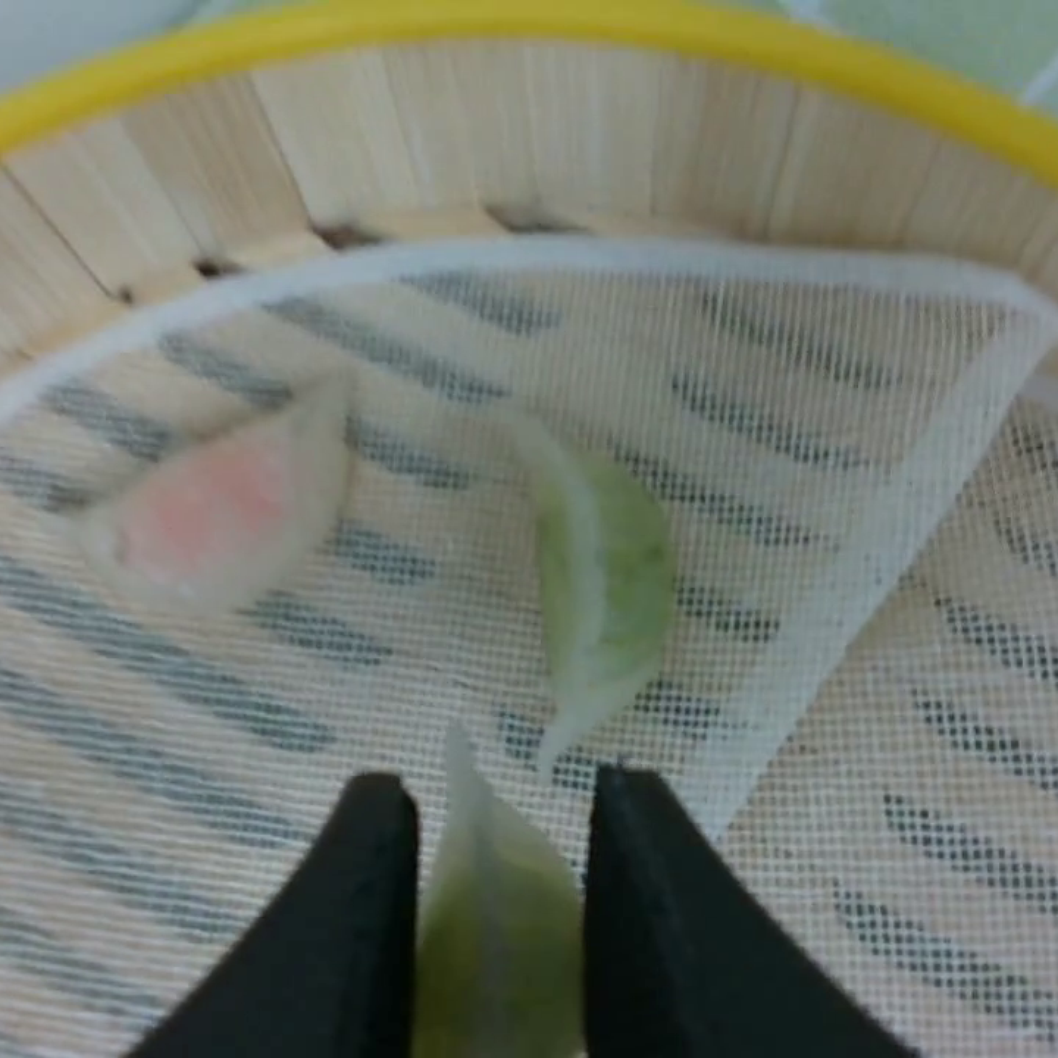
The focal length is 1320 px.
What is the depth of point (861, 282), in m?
0.18
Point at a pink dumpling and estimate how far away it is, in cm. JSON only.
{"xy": [204, 516], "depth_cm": 19.8}
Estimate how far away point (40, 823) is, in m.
0.19
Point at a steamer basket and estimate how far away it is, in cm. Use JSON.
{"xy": [440, 131], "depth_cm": 19.3}
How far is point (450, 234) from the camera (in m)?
0.20
